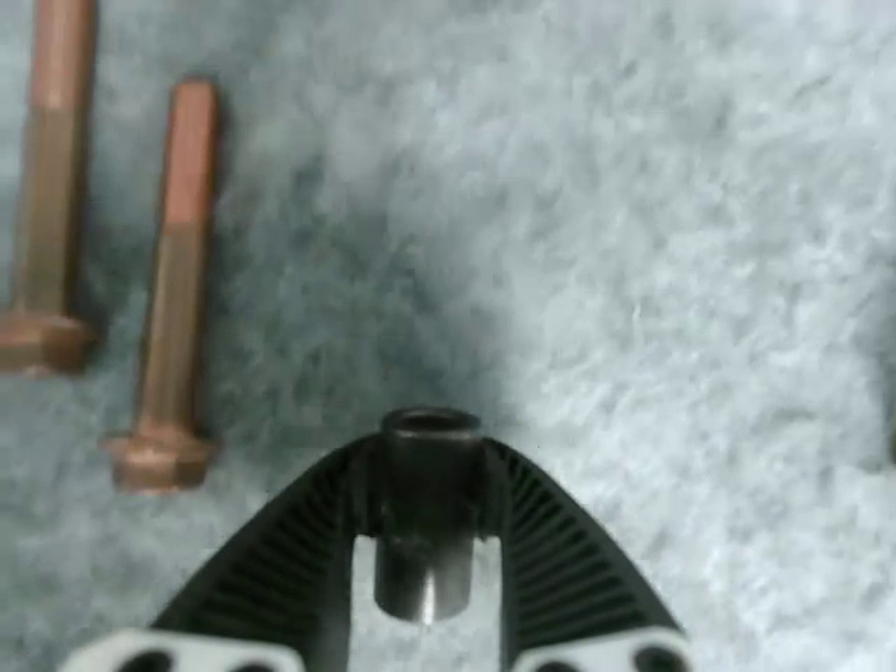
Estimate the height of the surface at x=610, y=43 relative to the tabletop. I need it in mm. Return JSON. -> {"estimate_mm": 0}
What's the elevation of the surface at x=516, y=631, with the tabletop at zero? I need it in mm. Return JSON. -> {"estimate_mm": 46}
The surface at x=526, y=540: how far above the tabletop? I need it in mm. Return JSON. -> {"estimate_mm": 32}
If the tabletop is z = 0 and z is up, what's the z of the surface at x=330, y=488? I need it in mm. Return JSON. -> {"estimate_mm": 20}
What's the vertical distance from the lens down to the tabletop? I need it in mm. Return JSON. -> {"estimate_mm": 126}
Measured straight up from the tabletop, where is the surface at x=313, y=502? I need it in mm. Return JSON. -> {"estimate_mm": 23}
